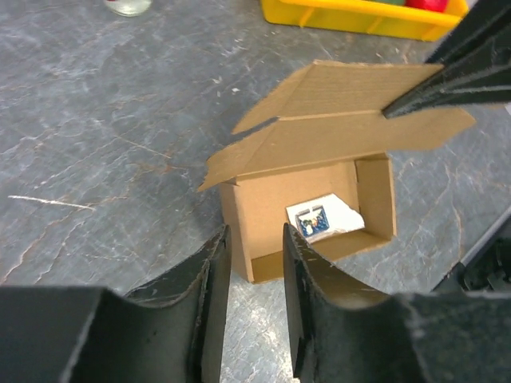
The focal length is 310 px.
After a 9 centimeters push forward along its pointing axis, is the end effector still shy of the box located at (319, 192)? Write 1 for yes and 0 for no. 1
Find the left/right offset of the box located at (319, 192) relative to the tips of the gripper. 0.073 meters right
